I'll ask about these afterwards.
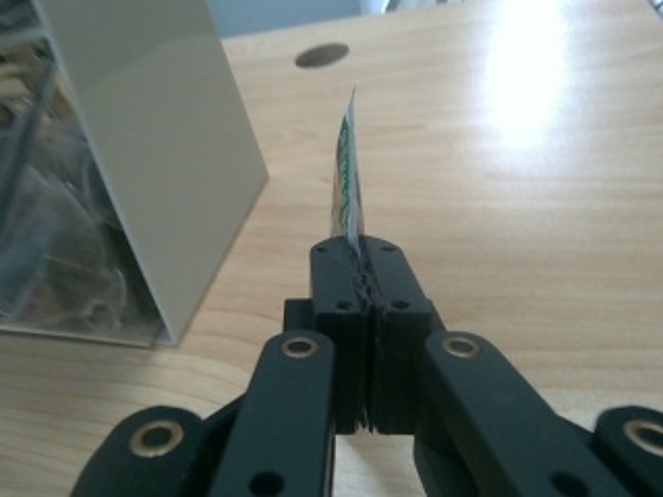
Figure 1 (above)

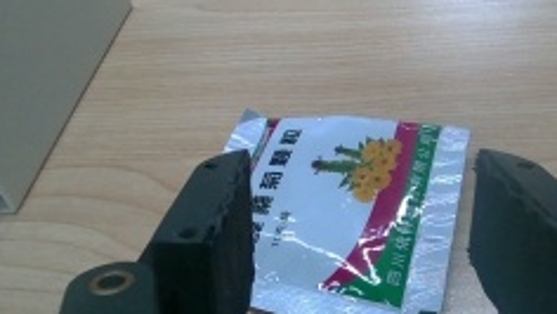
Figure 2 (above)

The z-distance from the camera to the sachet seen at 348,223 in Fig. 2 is 15.2 centimetres.
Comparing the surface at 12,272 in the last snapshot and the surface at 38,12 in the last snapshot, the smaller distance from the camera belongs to the surface at 12,272 in the last snapshot.
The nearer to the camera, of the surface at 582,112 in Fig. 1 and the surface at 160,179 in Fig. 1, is the surface at 160,179 in Fig. 1.
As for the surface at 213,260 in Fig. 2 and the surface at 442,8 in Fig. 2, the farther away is the surface at 442,8 in Fig. 2.
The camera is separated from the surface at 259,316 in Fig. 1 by 20.5 centimetres.
